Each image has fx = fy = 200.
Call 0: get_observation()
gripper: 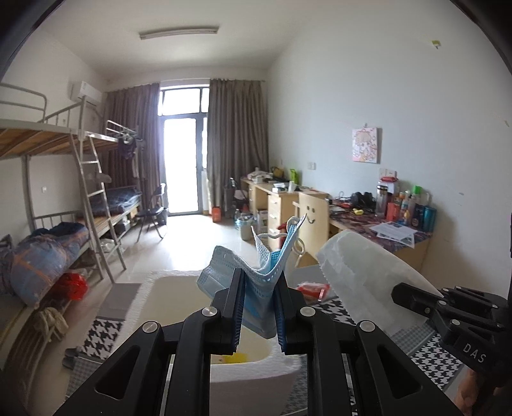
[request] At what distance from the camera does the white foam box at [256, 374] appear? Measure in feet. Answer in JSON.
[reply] {"estimate_ft": 0.4}
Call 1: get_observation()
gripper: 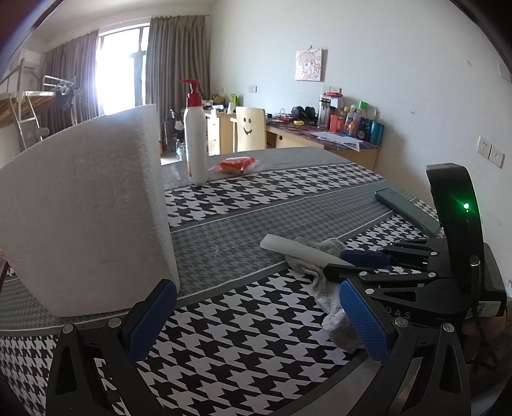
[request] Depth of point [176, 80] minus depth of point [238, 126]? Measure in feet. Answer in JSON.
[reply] {"estimate_ft": 4.4}
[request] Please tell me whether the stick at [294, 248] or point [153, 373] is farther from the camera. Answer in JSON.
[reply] {"estimate": "stick at [294, 248]"}
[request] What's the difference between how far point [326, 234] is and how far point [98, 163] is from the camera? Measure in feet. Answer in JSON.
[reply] {"estimate_ft": 0.6}
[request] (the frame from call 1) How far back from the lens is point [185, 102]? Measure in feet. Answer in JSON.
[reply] {"estimate_ft": 9.6}
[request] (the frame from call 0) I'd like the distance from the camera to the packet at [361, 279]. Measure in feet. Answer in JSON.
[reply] {"estimate_ft": 0.5}
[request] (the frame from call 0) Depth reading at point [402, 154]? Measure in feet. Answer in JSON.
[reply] {"estimate_ft": 3.4}
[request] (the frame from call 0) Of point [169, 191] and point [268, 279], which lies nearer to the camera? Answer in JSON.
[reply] {"estimate": "point [268, 279]"}
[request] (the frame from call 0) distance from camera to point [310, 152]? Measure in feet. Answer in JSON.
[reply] {"estimate_ft": 7.4}
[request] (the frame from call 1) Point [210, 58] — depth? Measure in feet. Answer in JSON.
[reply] {"estimate_ft": 8.4}
